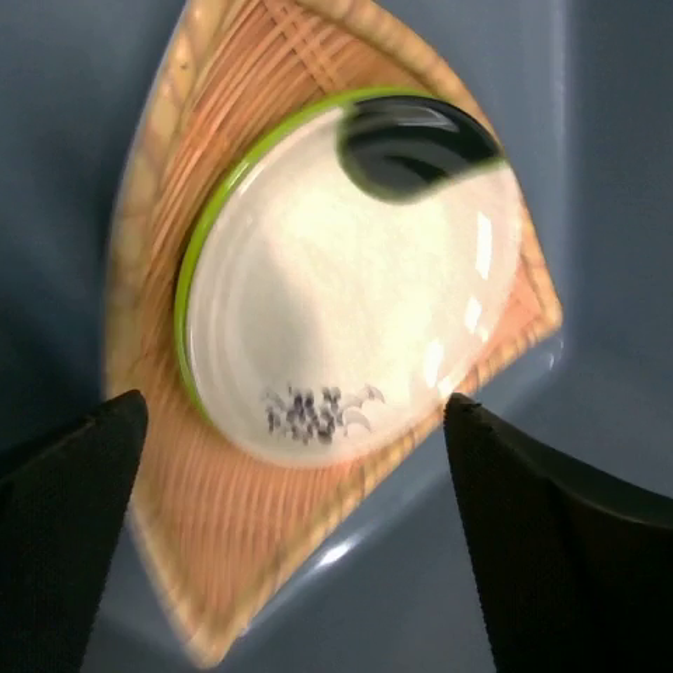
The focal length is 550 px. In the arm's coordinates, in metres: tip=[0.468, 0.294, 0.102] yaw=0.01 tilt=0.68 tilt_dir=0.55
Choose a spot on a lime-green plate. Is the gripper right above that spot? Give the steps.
Lime-green plate: at (195, 274)
Where the gripper would land: (187, 300)
Gap right in the image ≈ -0.007 m
Gap up in the image ≈ 0.023 m
Image right, in the arm's axes = (cos(yaw), sin(yaw)) = (cos(0.01), sin(0.01)) = (1.000, 0.010)
Image up, in the arm's axes = (-sin(yaw), cos(yaw)) = (-0.010, 1.000)
Move = gap right × image right + gap up × image up = -0.007 × (1.000, 0.010) + 0.023 × (-0.010, 1.000) = (-0.007, 0.023) m
Goal = tip + move = (0.468, 0.294) + (-0.007, 0.023) = (0.461, 0.317) m
Length of the move = √((-0.007)² + 0.023²) = 0.024 m
Lined up (within 0.02 m)? 0.024 ≥ 0.02, so no
